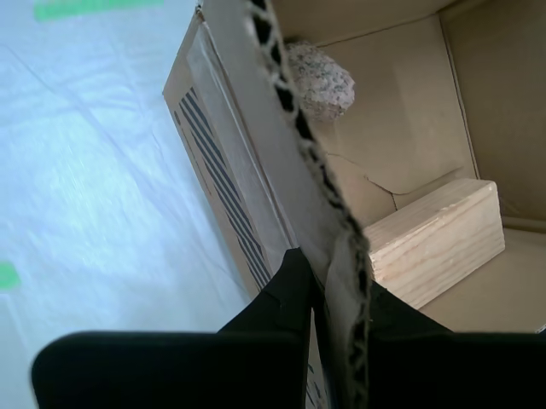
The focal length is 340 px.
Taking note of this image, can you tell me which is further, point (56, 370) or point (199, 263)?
point (199, 263)

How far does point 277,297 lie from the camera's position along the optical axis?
69mm

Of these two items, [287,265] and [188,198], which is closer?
[287,265]

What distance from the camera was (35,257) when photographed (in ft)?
0.652

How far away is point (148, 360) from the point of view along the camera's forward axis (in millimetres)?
34

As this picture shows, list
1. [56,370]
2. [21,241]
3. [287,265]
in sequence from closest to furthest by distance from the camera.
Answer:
[56,370] → [287,265] → [21,241]

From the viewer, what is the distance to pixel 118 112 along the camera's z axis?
0.219 metres

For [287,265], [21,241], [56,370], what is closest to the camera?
[56,370]

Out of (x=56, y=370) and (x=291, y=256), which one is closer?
(x=56, y=370)

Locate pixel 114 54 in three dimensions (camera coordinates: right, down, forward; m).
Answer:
(-0.110, -0.103, 0.222)

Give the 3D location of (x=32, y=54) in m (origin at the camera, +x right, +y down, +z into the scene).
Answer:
(-0.151, -0.095, 0.204)

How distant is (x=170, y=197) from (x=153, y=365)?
0.204 metres

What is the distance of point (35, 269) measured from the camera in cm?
19.8

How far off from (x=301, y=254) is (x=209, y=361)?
66mm

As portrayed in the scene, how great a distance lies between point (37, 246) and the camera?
19.9cm

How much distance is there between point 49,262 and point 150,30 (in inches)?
6.61

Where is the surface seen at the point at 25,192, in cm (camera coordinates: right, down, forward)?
(-15.2, -1.0, 19.8)

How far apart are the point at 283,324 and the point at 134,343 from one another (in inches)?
1.18

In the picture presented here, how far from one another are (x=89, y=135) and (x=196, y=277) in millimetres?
115

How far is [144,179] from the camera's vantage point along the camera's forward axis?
22.2 cm

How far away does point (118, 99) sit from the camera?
22.0 cm

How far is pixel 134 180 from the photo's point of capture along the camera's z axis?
0.219 meters

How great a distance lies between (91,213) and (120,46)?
0.114 m
